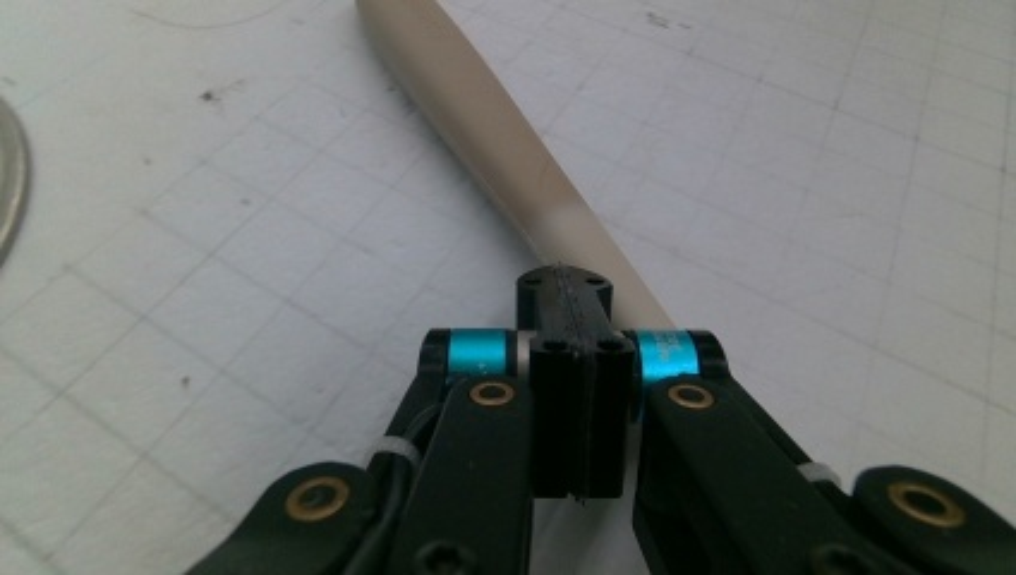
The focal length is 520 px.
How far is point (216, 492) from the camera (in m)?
0.10
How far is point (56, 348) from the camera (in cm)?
11.0
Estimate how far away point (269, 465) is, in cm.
10.0
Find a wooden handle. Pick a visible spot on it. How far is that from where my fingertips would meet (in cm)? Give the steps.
Where the fingertips would meet: at (552, 321), depth ~ 11.4 cm
Wooden handle: at (432, 58), depth ~ 14.1 cm
Ahead = object depth - fingertip depth = 14.1 - 11.4 = 2.7 cm
Right of the fingertips ~ -3.0 cm
Down from the fingertips ~ -7.0 cm
Straight-line distance = sqrt(ahead**2 + right**2 + down**2) = sqrt(2.7**2 + (-3.0)**2 + (-7.0)**2) = 8.1 cm
